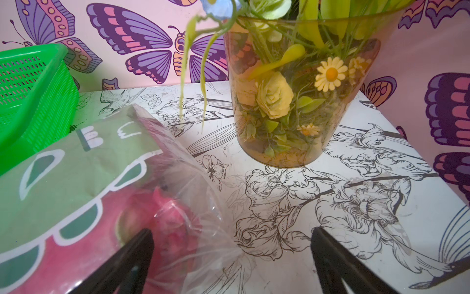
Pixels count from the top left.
(1) how far is the green basket at column 38, row 89 off the gripper centerline, left or right in meters?
Solution: 0.275 metres to the left.
(2) Tell me the along-axis distance from the gripper's tips to the green basket at column 38, row 89. (in meters)
Solution: Close to 0.176 metres.
(3) Does the robot need to move its hand up or down, as its camera sees things, to point at the green basket at column 38, row 89?
Solution: The gripper should go up.
